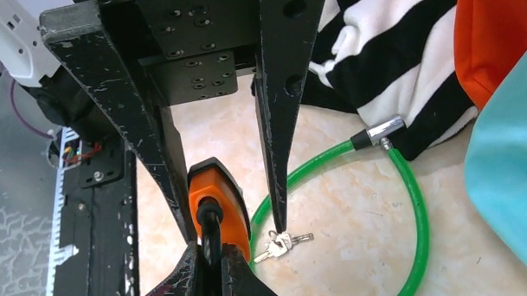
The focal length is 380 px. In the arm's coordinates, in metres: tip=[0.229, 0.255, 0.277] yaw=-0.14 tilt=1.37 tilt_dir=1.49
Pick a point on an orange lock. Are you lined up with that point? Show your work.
Orange lock: at (210, 181)
Going straight down, the gripper lands at: (217, 250)
Gap right in the picture ~ -0.002 m
Gap up in the picture ~ 0.030 m
Picture right, in the arm's axes = (cos(yaw), sin(yaw)) = (cos(-0.14), sin(-0.14)) = (0.990, -0.140)
Picture up, in the arm's axes = (-sin(yaw), cos(yaw)) = (0.140, 0.990)
Move = gap right * picture right + gap up * picture up = -0.002 * (0.990, -0.140) + 0.030 * (0.140, 0.990) = (0.002, 0.030) m
Goal = tip + move = (0.229, 0.255) + (0.002, 0.030) = (0.231, 0.285) m
Distance to move = sqrt(0.002**2 + 0.030**2) = 0.030 m
Lined up (within 0.02 m)? 0.030 >= 0.02, so no
